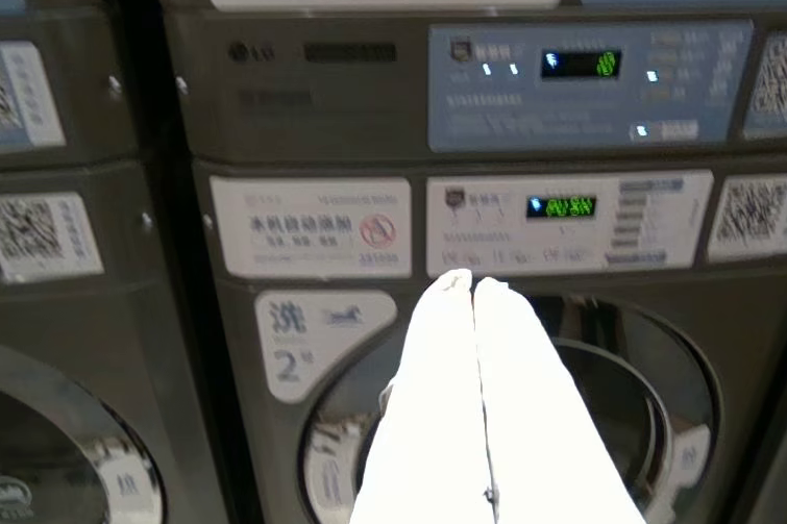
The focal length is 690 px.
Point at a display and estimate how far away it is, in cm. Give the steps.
Pixel: (596, 64)
Opposite edges: (541, 65), (620, 64)
Size in the image = √((620 − 541)² + (65 − 64)²) = 79 px
Actual size ≈ 6.8 cm
Depth = focal length × actual size / size in the image = 690 × 6.8 / 79 = 59.4 cm
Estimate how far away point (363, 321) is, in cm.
72.2
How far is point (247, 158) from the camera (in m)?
0.614
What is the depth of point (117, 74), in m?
0.594
